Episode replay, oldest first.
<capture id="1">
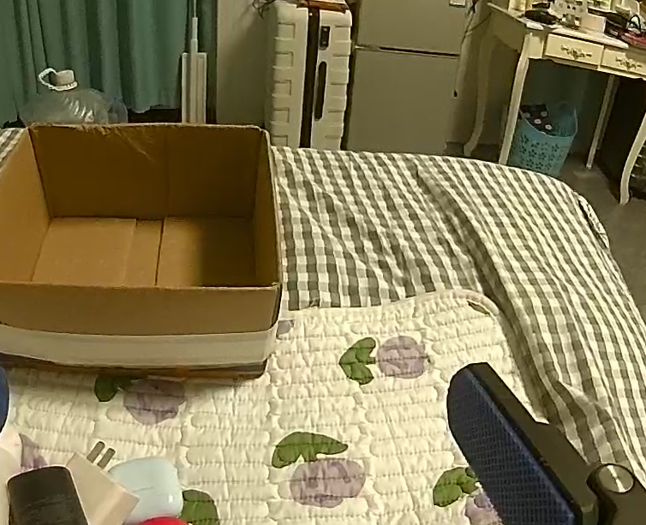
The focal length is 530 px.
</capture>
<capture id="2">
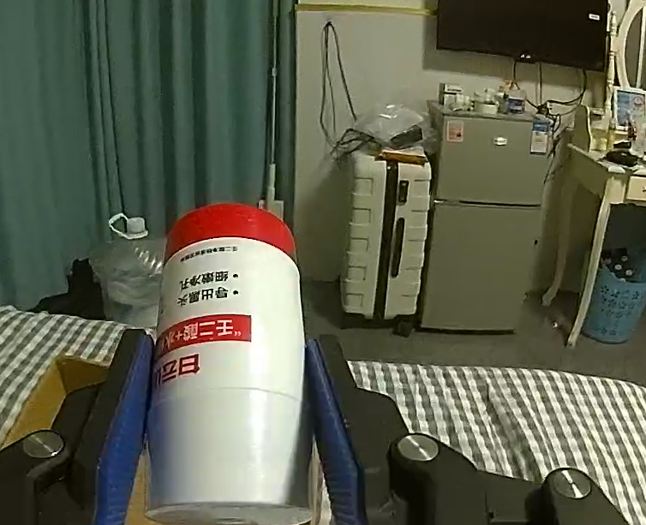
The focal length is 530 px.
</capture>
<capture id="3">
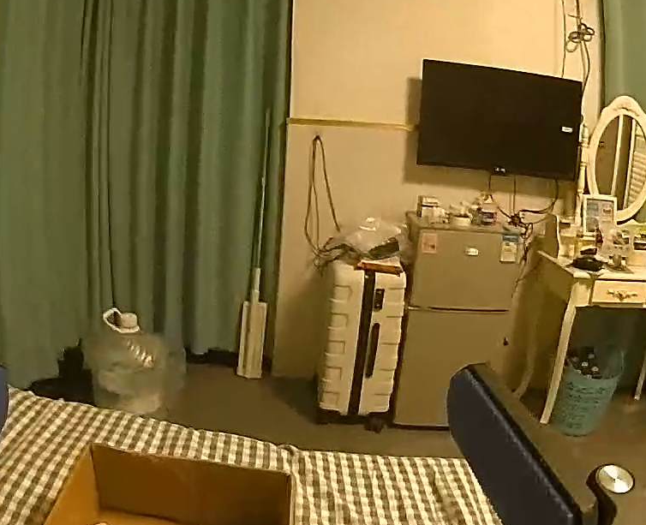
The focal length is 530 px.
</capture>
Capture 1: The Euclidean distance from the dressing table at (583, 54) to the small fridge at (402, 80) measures 0.73 m.
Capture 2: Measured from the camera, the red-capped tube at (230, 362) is 0.10 m away.
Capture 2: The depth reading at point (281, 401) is 0.10 m.
